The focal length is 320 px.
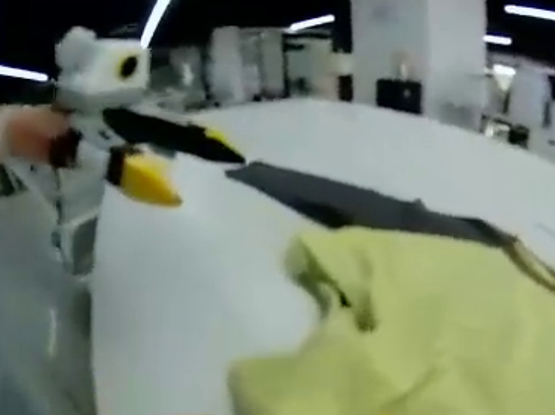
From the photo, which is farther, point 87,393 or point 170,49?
point 170,49

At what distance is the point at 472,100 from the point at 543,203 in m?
2.282

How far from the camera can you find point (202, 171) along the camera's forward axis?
605 millimetres

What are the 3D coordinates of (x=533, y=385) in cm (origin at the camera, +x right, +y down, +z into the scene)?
(18.1, 11.3, 14.2)

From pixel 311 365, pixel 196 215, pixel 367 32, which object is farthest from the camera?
pixel 367 32

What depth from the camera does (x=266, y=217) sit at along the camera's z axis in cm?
40.3

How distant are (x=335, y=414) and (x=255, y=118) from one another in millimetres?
1142

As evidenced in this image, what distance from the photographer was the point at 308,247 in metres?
0.290

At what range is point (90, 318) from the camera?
0.256 meters

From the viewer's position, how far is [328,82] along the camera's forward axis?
5308mm

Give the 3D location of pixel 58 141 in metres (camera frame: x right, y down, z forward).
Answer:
(-0.203, -0.073, 0.245)

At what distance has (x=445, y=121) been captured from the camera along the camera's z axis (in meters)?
2.598

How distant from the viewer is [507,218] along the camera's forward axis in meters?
0.384

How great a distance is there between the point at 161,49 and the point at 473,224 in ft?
19.739

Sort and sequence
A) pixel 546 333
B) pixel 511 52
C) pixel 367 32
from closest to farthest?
pixel 546 333 → pixel 367 32 → pixel 511 52

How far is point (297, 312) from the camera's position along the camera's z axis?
0.243m

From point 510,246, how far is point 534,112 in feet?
7.469

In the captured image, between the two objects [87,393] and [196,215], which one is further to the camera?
[196,215]

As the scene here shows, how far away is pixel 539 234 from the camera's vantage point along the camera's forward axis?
0.345 m

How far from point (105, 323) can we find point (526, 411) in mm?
340

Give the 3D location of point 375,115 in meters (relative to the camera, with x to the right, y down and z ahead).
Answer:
(0.384, -0.382, 1.208)

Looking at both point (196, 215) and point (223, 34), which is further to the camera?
point (223, 34)

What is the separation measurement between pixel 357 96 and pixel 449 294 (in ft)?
10.696
